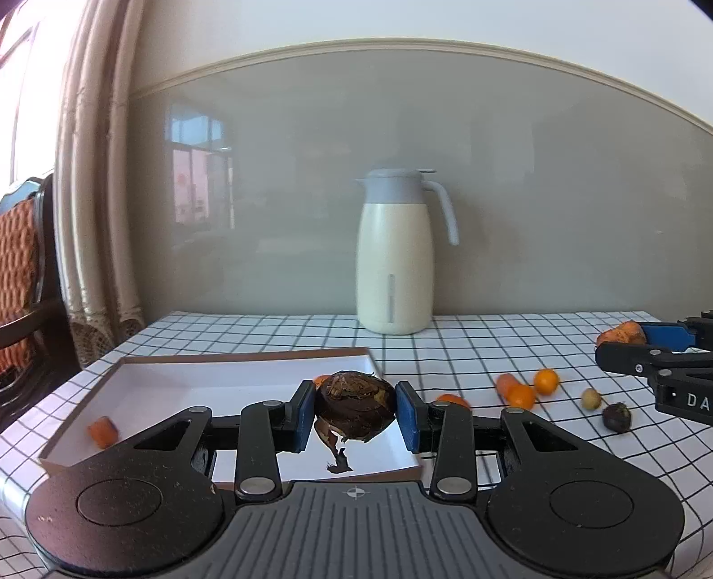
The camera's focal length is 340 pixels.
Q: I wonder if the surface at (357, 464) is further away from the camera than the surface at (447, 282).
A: no
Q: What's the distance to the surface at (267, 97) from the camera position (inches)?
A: approximately 23.5 inches
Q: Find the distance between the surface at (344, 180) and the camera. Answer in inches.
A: approximately 24.7 inches
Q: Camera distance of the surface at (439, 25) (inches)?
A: approximately 21.0 inches
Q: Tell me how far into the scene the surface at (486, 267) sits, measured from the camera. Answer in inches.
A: approximately 25.3 inches
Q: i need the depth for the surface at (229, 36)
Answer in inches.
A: approximately 22.4 inches
